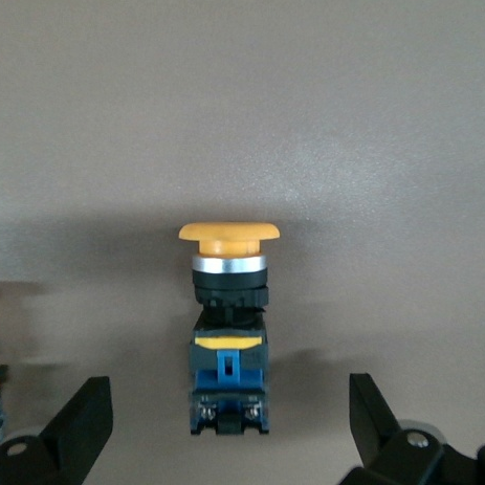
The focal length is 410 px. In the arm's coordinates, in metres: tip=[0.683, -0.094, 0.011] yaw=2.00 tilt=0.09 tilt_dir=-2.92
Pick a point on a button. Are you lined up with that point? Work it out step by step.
Button: at (228, 329)
Where the gripper would land: (230, 382)
Error right in the image ≈ 0.000 m
Error up in the image ≈ 0.024 m
Image right, in the arm's axes = (cos(yaw), sin(yaw)) = (cos(2.00), sin(2.00)) = (-0.416, 0.909)
Image up, in the arm's axes = (-sin(yaw), cos(yaw)) = (-0.909, -0.416)
Move = error right × image right + error up × image up = 0.000 × (-0.416, 0.909) + 0.024 × (-0.909, -0.416) = (-0.022, -0.010) m
Target = tip + move = (0.683, -0.094) + (-0.022, -0.010) = (0.661, -0.104) m
Length of the move = √((-0.022)² + (-0.010)²) = 0.024 m
Lined up (within 0.02 m)? 0.024 ≥ 0.02, so no
